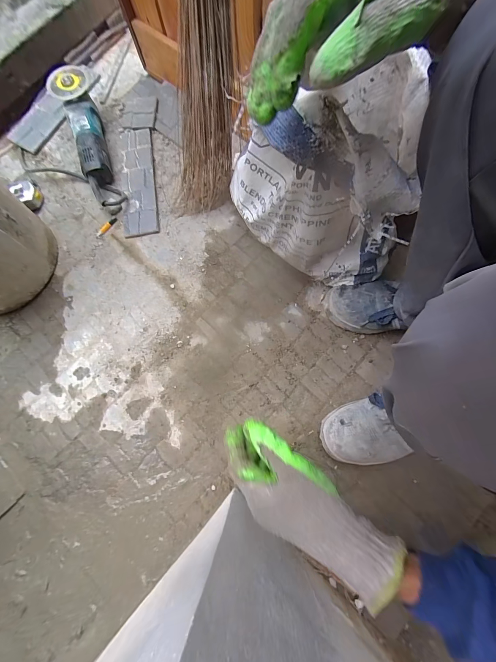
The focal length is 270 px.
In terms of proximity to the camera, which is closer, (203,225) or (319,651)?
(319,651)

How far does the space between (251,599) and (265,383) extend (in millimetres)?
313

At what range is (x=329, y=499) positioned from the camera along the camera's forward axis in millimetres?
243

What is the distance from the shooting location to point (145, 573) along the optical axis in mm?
443

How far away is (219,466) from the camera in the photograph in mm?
489

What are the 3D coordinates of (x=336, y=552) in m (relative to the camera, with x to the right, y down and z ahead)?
(0.075, 0.188, 0.229)

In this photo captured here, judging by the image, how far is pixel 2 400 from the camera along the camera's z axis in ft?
1.744

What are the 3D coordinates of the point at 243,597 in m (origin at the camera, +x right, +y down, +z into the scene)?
(-0.004, 0.237, 0.241)

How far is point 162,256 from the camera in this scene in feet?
1.979

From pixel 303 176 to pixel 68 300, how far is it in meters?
0.531

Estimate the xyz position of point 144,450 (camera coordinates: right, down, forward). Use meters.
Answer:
(-0.191, 0.221, 0.499)

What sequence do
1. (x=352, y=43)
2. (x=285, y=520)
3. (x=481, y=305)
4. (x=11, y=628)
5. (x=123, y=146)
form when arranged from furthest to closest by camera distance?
(x=123, y=146)
(x=11, y=628)
(x=285, y=520)
(x=352, y=43)
(x=481, y=305)

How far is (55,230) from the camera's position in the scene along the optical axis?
0.625m

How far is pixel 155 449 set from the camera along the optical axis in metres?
0.499

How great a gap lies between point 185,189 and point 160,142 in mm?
191

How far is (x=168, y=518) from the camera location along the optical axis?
0.467 m

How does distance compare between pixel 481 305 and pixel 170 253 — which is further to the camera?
pixel 170 253

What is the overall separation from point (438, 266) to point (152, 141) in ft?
2.365

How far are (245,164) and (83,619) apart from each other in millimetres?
790

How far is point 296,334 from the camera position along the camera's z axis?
1.793 feet

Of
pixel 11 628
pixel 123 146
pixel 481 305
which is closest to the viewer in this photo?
pixel 481 305

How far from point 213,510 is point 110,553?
0.610 ft
